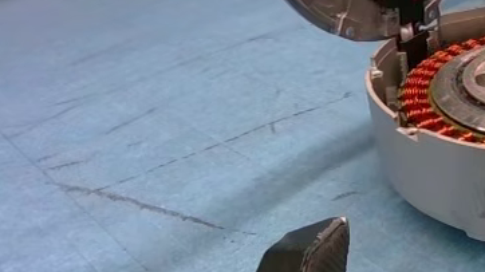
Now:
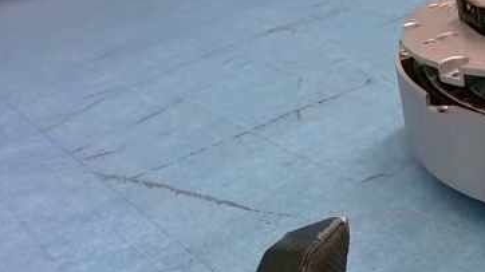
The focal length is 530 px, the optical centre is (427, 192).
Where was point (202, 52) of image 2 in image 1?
[181, 60]
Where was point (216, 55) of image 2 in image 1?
[194, 63]
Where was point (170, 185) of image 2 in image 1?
[135, 199]
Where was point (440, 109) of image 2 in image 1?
[408, 131]
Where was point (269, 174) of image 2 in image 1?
[238, 190]
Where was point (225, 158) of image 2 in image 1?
[194, 172]
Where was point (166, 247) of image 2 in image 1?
[125, 265]
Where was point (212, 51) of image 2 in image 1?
[190, 59]
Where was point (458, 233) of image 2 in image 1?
[426, 257]
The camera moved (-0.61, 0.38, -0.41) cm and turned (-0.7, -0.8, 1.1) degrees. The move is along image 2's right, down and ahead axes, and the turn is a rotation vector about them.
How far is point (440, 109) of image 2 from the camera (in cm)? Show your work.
In image 1: (408, 131)
Lens distortion: small
With the camera's turn undone = (408, 131) rotated by (0.7, 0.8, -1.1) degrees = (414, 125)
Shift in x = 414 - 440 = -26 px
Pixels from centre = 414 - 427 = -13 px
Depth = (focal length · move right - pixels from centre · move ahead) / shift = (530 · (-0.61) - (-13) · (-0.41)) / (-26) = (-323.3 - 5.33) / (-26) = -328.63 / (-26) = 12.6 cm
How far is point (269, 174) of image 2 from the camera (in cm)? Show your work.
In image 1: (238, 190)
Lens distortion: small
With the camera's turn undone = (238, 190) rotated by (0.7, 0.8, -1.1) degrees = (246, 187)
Shift in x = 246 - 269 = -23 px
Pixels from centre = 246 - 427 = -181 px
Depth = (focal length · move right - pixels from centre · move ahead) / shift = (530 · (-0.61) - (-181) · (-0.41)) / (-23) = (-323.3 - 74.21) / (-23) = -397.51 / (-23) = 17.3 cm
